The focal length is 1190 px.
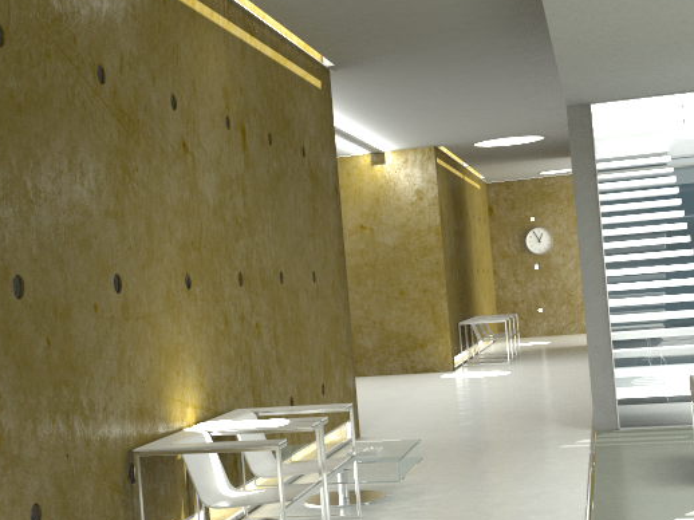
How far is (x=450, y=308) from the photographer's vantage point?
17.8 metres

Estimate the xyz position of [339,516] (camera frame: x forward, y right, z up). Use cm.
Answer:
(696, -5, -150)

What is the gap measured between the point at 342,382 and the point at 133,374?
4632mm

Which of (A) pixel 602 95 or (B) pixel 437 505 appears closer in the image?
(B) pixel 437 505

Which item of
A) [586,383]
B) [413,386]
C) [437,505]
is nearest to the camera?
[437,505]

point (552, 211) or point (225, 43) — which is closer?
point (225, 43)

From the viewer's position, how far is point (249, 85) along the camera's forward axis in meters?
8.13

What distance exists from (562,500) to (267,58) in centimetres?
376

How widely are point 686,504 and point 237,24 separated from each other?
4105mm

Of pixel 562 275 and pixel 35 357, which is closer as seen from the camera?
pixel 35 357

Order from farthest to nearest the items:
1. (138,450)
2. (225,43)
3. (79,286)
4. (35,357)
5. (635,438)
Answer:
(635,438), (225,43), (138,450), (79,286), (35,357)

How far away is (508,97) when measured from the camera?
13388 mm

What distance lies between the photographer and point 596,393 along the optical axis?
32.9 feet

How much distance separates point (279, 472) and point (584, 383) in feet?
30.5

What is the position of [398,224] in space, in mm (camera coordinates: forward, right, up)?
(17617, 748, 522)

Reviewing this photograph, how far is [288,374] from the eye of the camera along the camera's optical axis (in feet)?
27.8

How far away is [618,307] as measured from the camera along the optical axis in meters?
10.0

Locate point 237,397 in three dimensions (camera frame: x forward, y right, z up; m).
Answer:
(7.25, -0.67, -0.84)

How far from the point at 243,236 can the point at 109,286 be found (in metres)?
2.25

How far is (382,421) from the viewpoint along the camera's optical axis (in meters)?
11.8

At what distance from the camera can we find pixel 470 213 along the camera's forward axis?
21.8 m

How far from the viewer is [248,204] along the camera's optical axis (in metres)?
7.84

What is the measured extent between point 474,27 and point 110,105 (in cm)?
451
